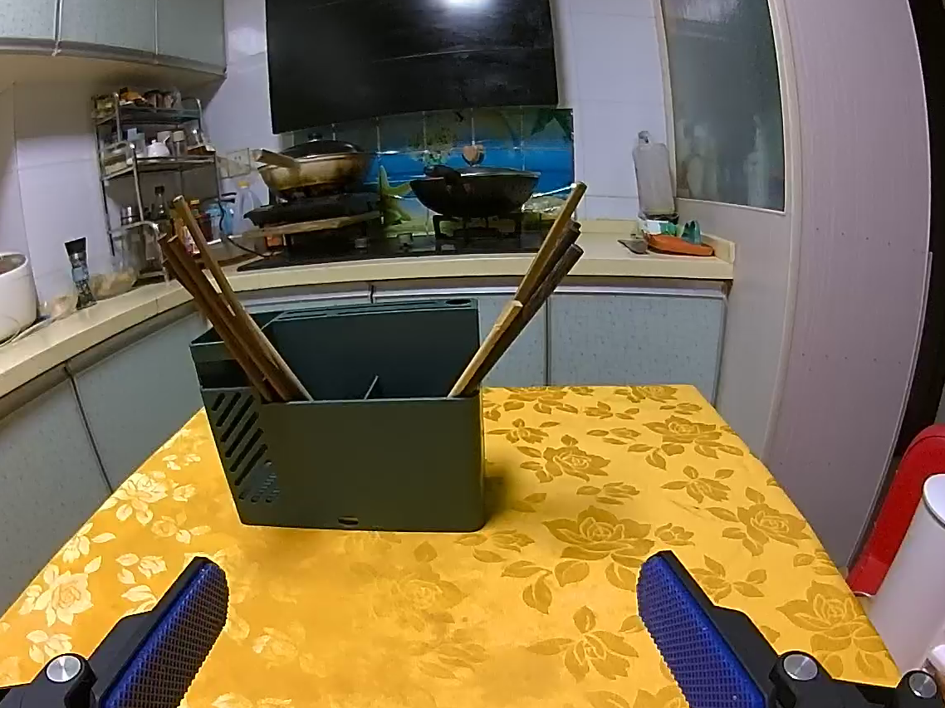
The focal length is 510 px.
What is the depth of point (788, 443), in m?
0.72
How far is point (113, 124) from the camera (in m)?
1.05
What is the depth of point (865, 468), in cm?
69.8
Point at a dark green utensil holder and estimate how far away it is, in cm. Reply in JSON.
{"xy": [379, 450], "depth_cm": 35.8}
